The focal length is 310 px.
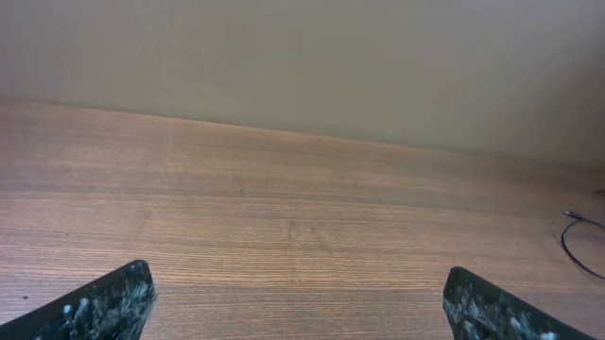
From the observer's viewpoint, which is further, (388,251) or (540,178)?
(540,178)

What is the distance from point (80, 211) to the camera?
0.33 metres

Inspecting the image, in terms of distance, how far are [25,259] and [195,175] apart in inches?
7.96

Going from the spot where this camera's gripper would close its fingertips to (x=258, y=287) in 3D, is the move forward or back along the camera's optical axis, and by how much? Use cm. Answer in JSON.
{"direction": "forward", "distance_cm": 19.9}

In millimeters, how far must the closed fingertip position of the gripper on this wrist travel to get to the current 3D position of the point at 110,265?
264

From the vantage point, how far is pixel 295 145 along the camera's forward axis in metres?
0.57

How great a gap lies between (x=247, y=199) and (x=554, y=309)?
0.38 m

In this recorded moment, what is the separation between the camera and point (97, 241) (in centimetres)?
30.4

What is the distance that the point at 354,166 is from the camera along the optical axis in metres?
0.55

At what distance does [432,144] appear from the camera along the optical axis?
0.71m

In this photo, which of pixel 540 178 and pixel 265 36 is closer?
pixel 265 36

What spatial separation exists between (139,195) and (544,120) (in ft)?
2.80

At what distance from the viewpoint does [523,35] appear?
1.969 feet

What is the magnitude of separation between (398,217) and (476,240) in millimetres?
112

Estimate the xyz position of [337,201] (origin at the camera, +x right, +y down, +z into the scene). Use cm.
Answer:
(4.9, 4.4, 44.5)

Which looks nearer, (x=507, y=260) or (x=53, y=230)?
(x=53, y=230)

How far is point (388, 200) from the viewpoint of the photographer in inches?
18.54

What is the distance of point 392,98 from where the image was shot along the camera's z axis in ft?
2.08

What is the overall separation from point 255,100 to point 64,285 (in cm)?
43.0

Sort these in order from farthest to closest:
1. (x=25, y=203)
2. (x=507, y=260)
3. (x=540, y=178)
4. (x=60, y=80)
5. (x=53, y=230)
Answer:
(x=540, y=178)
(x=60, y=80)
(x=507, y=260)
(x=25, y=203)
(x=53, y=230)

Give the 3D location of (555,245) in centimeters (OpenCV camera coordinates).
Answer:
(37.8, 11.1, 45.3)

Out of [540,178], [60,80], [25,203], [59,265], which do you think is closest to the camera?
[59,265]

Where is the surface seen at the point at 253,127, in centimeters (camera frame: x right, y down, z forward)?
(-9.8, -8.6, 61.2)

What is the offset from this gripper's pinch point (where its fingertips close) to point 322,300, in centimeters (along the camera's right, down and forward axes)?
(2.0, 9.1, 20.0)

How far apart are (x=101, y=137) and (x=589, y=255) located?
758 millimetres

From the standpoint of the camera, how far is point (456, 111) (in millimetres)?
670

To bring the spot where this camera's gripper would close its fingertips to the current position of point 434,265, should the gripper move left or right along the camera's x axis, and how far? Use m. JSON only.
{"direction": "right", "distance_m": 0.158}
